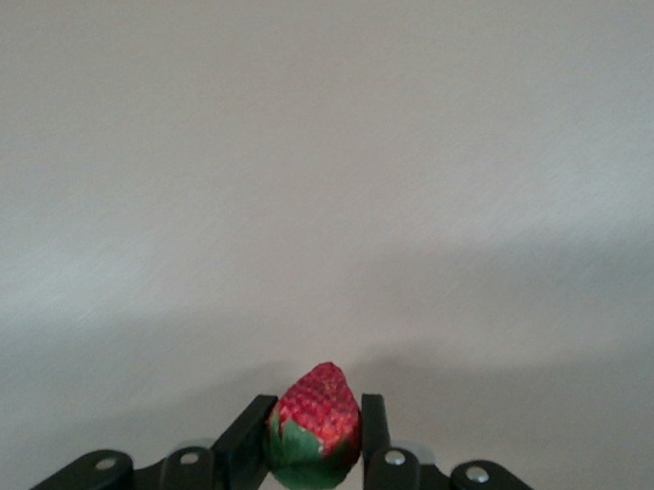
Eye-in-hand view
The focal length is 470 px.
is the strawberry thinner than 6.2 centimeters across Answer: yep
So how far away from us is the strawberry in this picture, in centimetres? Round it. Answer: 14 centimeters
